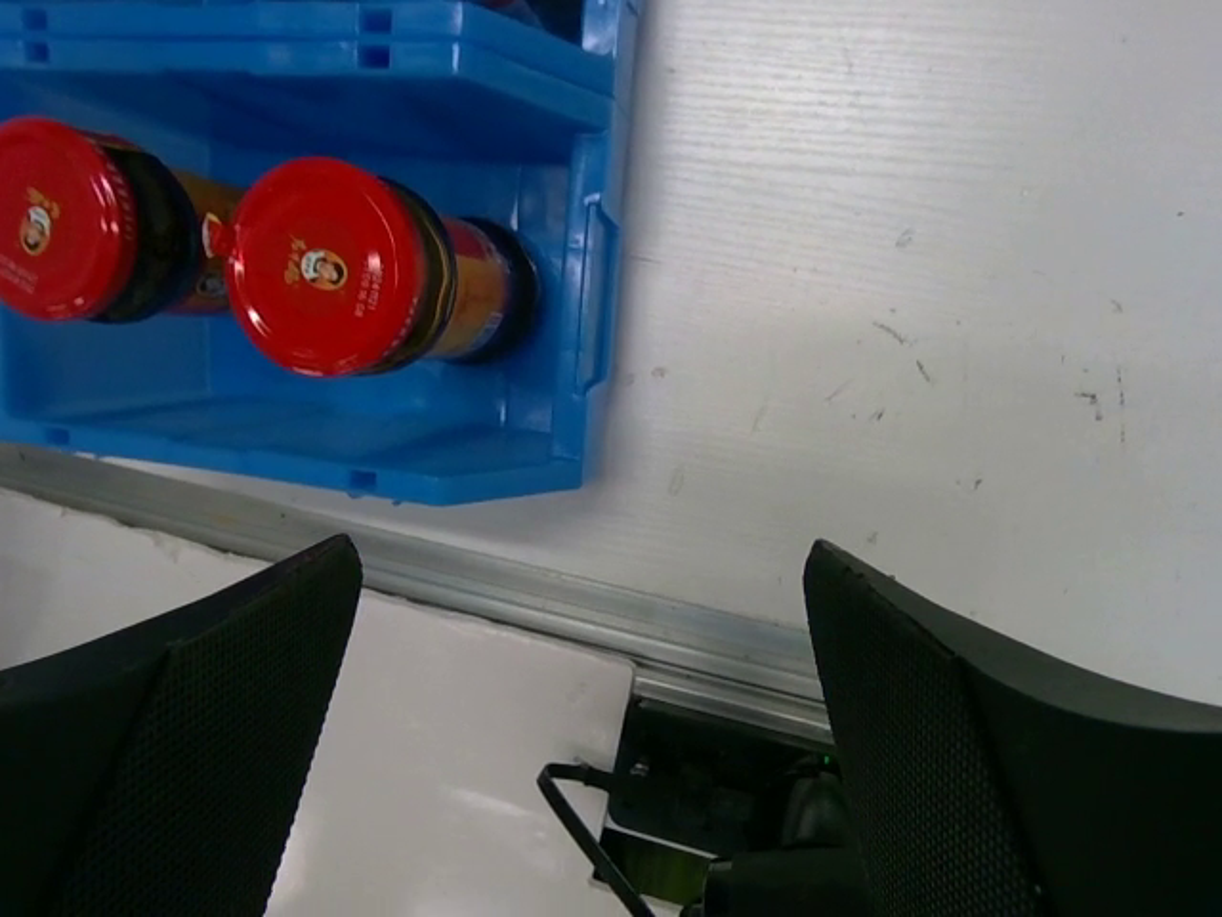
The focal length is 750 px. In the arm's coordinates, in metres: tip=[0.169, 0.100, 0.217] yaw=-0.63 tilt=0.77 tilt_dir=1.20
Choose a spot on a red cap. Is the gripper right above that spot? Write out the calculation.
Red cap: pixel (65, 199)
Where the gripper would land: (705, 443)
Error right in the picture ≈ -0.195 m
Error up in the picture ≈ 0.089 m
Picture right, in the arm's axes = (cos(yaw), sin(yaw)) = (cos(-0.63), sin(-0.63)) = (0.808, -0.589)
Picture up, in the arm's axes = (-sin(yaw), cos(yaw)) = (0.589, 0.808)
Move = error right * picture right + error up * picture up = -0.195 * (0.808, -0.589) + 0.089 * (0.589, 0.808) = (-0.105, 0.187) m
Target = tip + move = (0.169, 0.100) + (-0.105, 0.187) = (0.064, 0.287) m
Distance to move = sqrt((-0.105)^2 + 0.187^2) = 0.214 m
Lined up (within 0.02 m)? 0.214 >= 0.02, so no
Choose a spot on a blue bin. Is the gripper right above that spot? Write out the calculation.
Blue bin: pixel (455, 100)
Where the gripper would land: (705, 443)
Error right in the picture ≈ -0.079 m
Error up in the picture ≈ 0.128 m
Picture right, in the arm's axes = (cos(yaw), sin(yaw)) = (cos(-0.63), sin(-0.63)) = (0.808, -0.589)
Picture up, in the arm's axes = (-sin(yaw), cos(yaw)) = (0.589, 0.808)
Move = error right * picture right + error up * picture up = -0.079 * (0.808, -0.589) + 0.128 * (0.589, 0.808) = (0.012, 0.150) m
Target = tip + move = (0.169, 0.100) + (0.012, 0.150) = (0.181, 0.250) m
Distance to move = sqrt(0.012^2 + 0.150^2) = 0.150 m
Lined up (within 0.02 m)? 0.150 >= 0.02, so no
